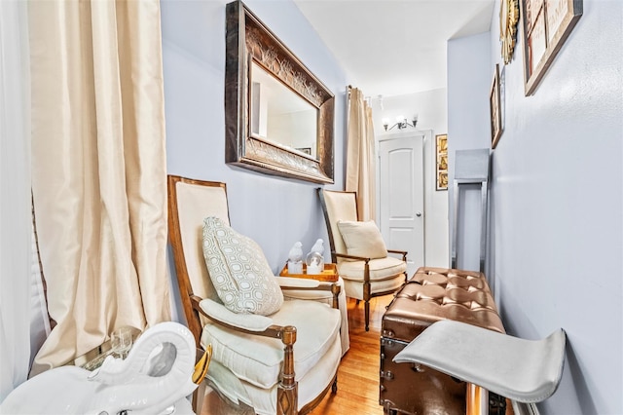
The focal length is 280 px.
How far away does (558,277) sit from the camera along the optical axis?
0.86 meters

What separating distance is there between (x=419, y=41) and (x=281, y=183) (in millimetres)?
2189

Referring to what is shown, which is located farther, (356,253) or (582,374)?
(356,253)

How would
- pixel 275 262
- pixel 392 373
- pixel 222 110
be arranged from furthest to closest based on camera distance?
1. pixel 275 262
2. pixel 222 110
3. pixel 392 373

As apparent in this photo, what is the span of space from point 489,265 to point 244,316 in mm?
2555

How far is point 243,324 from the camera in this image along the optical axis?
1101mm

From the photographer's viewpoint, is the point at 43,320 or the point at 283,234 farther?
the point at 283,234

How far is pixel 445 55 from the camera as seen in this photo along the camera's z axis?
3281 mm

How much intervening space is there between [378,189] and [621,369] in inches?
163

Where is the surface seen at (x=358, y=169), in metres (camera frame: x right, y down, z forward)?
(0.60, -0.48, 3.63)

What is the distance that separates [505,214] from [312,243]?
1647mm

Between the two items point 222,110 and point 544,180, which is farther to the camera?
point 222,110

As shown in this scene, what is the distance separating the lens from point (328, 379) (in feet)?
4.23

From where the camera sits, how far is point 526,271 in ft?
4.19

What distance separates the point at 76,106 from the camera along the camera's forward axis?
3.01 feet

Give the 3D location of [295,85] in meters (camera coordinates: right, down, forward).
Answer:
(-0.14, -1.07, 2.48)

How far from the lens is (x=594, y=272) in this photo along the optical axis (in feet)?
2.07

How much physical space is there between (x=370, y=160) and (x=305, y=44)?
177 cm

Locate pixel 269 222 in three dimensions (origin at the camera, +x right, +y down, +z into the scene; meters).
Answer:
(-0.32, 0.11, 2.16)

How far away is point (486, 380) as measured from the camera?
56 cm

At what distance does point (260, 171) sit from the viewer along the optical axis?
206cm

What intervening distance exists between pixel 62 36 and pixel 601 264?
1534 millimetres

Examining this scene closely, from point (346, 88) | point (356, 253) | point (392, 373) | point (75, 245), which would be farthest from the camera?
point (346, 88)
